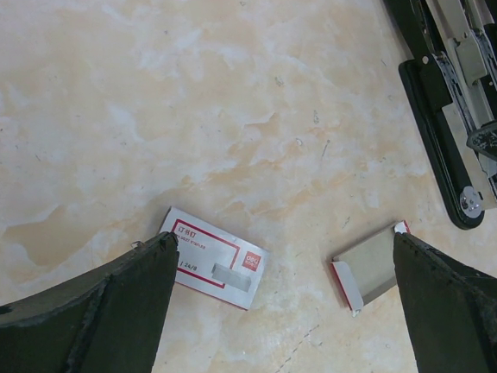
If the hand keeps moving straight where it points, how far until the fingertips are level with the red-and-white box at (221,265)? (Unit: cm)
3.0
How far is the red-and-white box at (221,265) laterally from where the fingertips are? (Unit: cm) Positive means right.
-3.8
